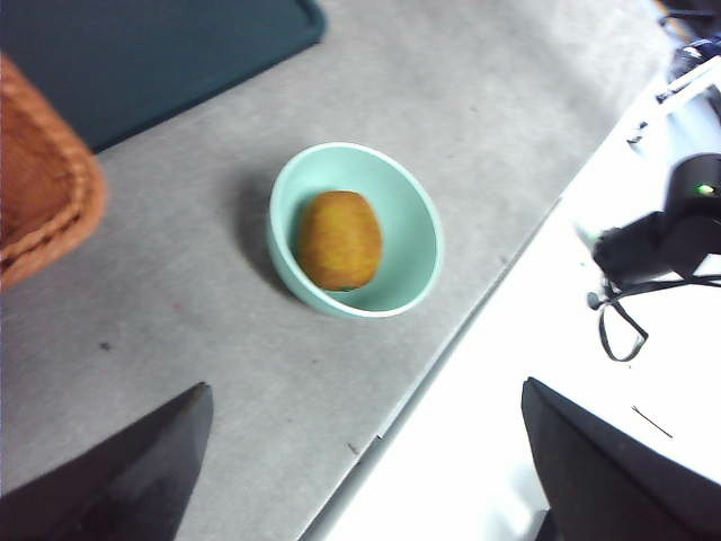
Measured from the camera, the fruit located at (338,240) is 0.33 m away.
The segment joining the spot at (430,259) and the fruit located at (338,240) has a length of 0.07 m.
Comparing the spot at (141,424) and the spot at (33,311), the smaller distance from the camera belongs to the spot at (141,424).
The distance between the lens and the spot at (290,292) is 0.34 m.
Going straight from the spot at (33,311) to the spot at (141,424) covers 0.21 m.
